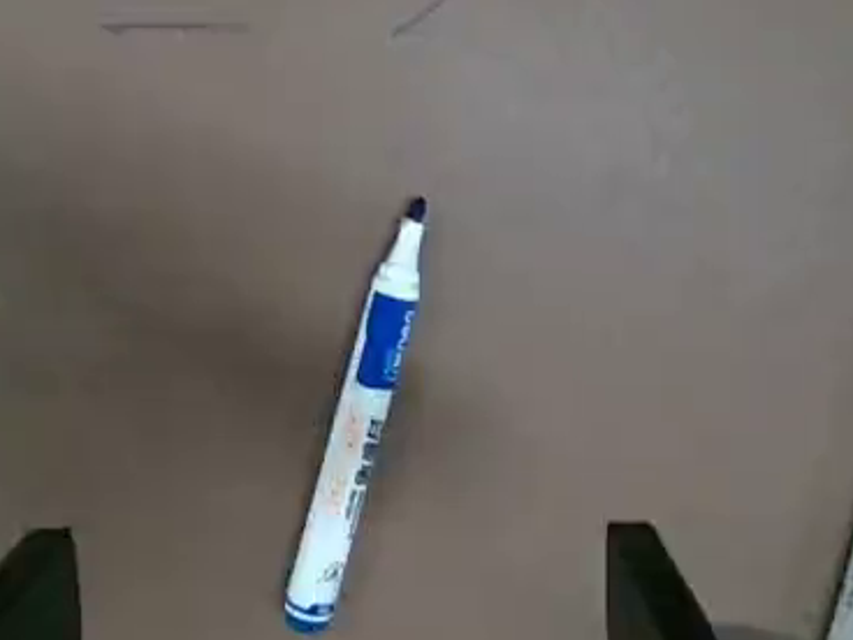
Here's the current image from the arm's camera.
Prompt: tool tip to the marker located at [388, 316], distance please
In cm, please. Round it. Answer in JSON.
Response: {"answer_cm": 11}

